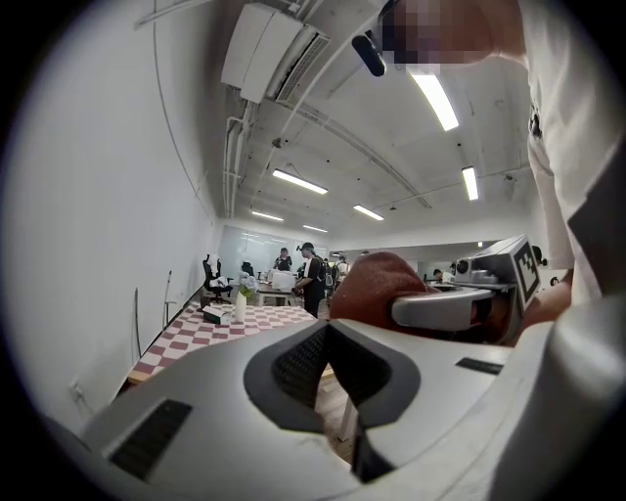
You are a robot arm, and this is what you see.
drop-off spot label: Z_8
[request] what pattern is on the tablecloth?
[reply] red and white checks
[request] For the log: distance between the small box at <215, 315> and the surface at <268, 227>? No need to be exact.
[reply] 390 centimeters
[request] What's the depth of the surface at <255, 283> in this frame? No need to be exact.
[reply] 88 centimeters
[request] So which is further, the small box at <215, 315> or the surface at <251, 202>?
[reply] the surface at <251, 202>
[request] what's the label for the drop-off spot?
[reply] Z_8
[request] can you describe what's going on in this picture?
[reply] it's a wide fisheye view of a bright white room, with a gripper's dark jaws up close in front. a table with a checked cloth stands near the left wall, and a few people are standing further back. on the right, someone in a white top is close to the camera, with their face blurred out.
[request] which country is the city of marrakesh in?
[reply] marrakesh is in morocco.
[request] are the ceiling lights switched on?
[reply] yes, they're lit
